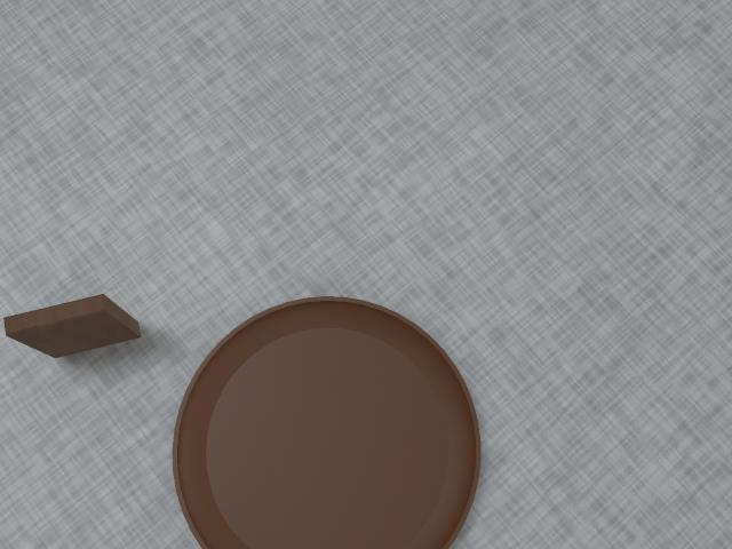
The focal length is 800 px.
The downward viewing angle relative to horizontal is 75°.
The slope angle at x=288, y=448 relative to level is 0°.
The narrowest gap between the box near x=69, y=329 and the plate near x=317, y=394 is 3 cm.
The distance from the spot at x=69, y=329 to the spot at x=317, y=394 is 11 cm.
